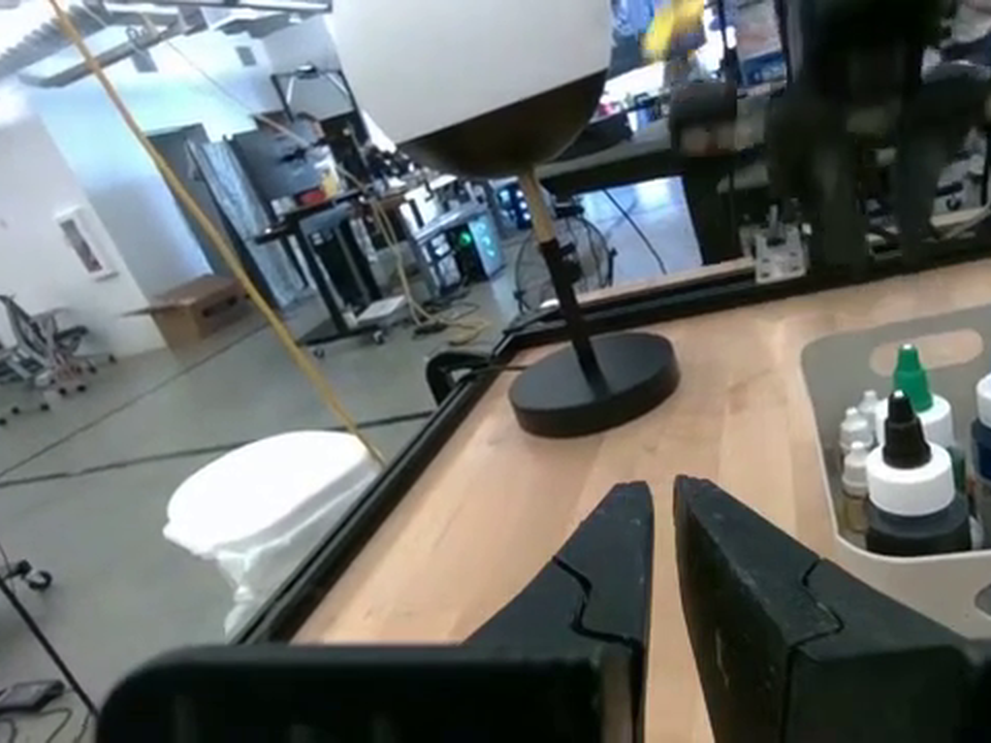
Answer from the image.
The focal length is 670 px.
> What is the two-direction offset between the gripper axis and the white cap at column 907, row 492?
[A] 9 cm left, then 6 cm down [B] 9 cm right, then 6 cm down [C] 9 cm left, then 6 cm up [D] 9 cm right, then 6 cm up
[B] 9 cm right, then 6 cm down
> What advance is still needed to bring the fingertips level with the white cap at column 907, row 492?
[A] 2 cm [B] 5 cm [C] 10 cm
[C] 10 cm
